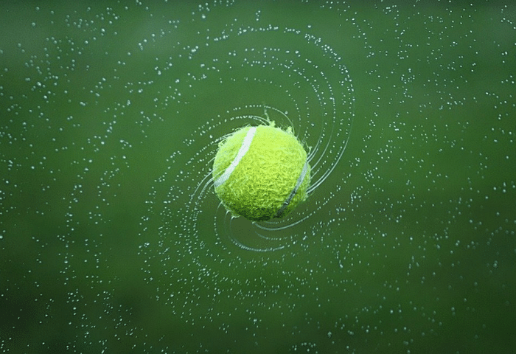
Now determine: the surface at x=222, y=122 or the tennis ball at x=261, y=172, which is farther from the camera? The surface at x=222, y=122
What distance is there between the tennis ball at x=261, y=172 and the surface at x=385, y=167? 16.2 cm
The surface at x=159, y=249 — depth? 58.5 cm
